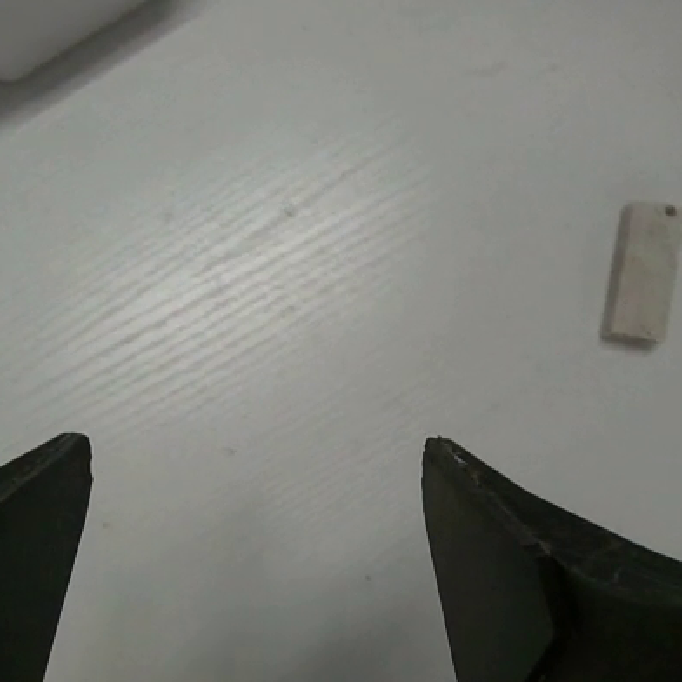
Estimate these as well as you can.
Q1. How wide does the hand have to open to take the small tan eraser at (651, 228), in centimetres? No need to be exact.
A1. 2 centimetres wide.

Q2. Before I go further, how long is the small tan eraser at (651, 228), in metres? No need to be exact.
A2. I'd say 0.06 metres.

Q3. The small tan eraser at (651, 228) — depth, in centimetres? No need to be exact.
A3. 26 centimetres from the camera.

